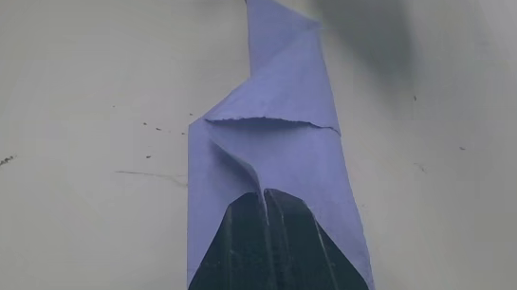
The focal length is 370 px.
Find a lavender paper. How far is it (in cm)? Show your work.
Pixel: (287, 136)
Edge pixels: (188, 144), (340, 145)
Apparent span = sqrt((340 - 188)^2 + (145 - 144)^2) = 152 px
Real span ≈ 4.7 cm
Depth = focal length * real span / apparent span = 370 * 4.7 / 152 = 11.4 cm
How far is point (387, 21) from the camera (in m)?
0.157
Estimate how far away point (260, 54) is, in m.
0.134
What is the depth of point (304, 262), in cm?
6.7
